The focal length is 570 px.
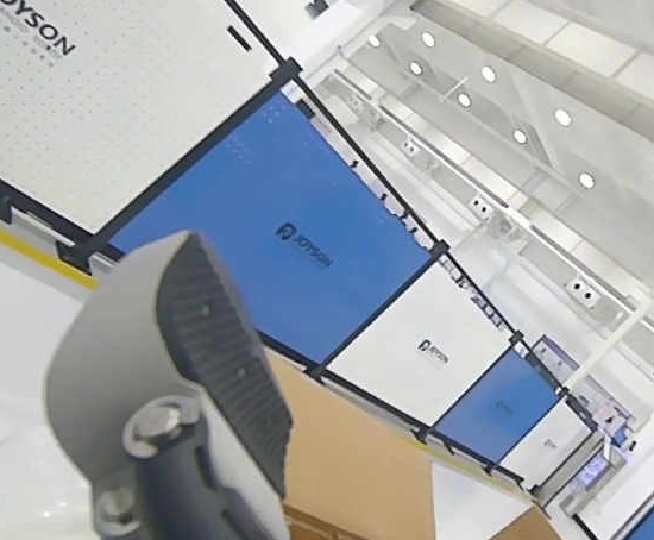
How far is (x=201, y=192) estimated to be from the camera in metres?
2.702

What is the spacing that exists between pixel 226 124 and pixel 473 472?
3924mm

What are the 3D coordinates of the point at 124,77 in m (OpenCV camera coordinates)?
(-0.725, -0.706, 2.331)

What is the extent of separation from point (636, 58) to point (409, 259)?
8265 mm

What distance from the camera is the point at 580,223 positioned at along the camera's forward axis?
11.711 m

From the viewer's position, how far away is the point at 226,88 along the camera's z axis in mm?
2479

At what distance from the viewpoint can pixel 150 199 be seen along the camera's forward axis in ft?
8.653

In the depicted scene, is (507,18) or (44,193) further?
(507,18)

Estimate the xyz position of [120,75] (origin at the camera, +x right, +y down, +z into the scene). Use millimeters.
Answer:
(-734, -711, 2321)

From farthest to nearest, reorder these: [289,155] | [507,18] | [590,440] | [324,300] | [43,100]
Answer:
1. [507,18]
2. [590,440]
3. [324,300]
4. [289,155]
5. [43,100]

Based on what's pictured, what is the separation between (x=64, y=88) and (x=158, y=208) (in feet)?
1.914

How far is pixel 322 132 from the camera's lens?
2.745 metres

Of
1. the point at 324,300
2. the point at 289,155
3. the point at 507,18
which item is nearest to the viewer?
the point at 289,155

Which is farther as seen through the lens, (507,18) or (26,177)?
(507,18)

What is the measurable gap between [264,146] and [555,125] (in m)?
10.917

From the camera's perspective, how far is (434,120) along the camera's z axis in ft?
44.654

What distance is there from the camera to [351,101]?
14225 mm

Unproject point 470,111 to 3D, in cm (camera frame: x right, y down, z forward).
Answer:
(335.0, -385.9, 1333.8)

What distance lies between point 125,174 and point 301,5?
13.214 m

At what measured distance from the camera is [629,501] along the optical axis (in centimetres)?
675.8

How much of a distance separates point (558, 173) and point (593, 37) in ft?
10.947

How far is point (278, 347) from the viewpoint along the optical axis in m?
3.411

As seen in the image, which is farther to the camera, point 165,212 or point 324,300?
point 324,300
